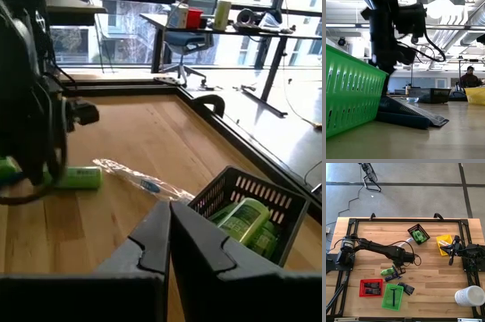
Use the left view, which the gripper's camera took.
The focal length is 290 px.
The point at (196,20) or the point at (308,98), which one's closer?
point at (196,20)
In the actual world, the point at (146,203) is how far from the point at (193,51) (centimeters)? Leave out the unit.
314
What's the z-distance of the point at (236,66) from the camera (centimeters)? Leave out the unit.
408
